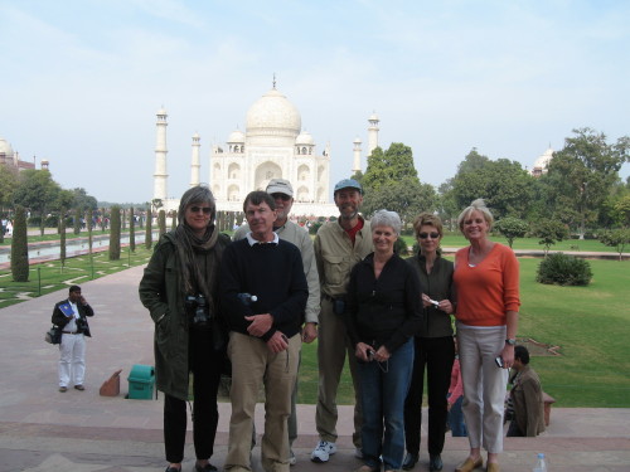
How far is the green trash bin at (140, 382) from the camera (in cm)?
504.3
